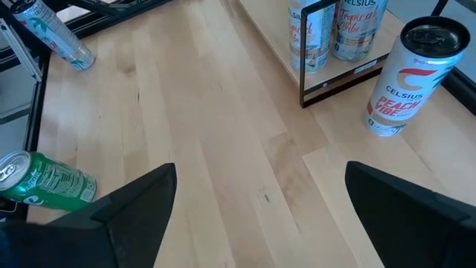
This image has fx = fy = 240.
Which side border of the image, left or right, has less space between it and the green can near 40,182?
left
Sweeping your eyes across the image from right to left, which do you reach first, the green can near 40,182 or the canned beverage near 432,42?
the canned beverage
